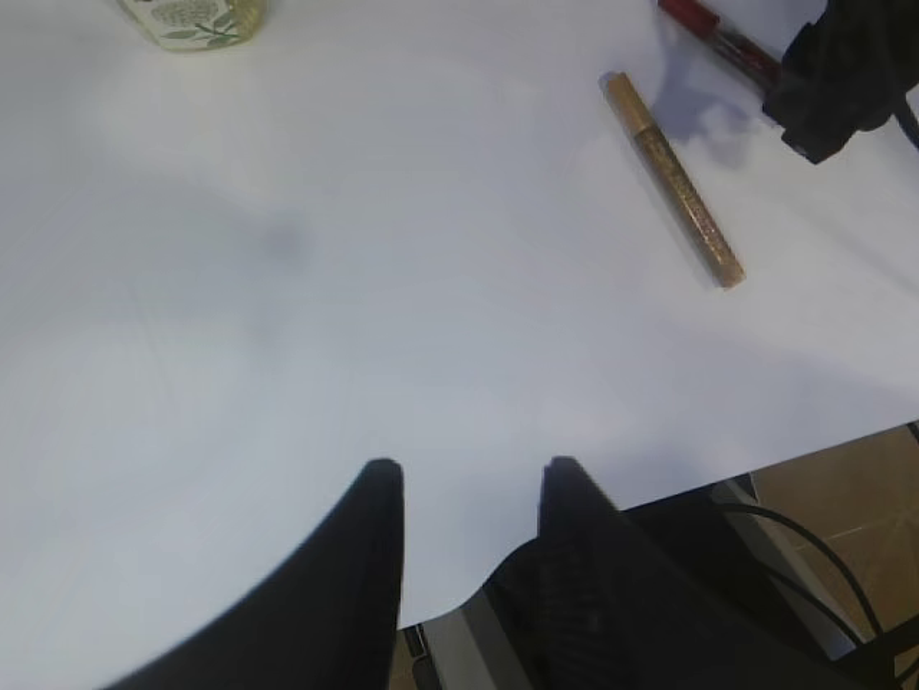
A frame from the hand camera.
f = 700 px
[INFO] the yellow bottle forward offset from the fingertips along the gripper's axis: 9.9 in
[INFO] required lateral move for the red pen at (x=761, y=68): right
[INFO] alignment offset from the gripper's centerline to the gold pen at (x=636, y=118): 3.5 in to the right / 1.5 in up
[INFO] the yellow bottle in-plane gripper correction: 5.2 in to the left / 3.3 in up
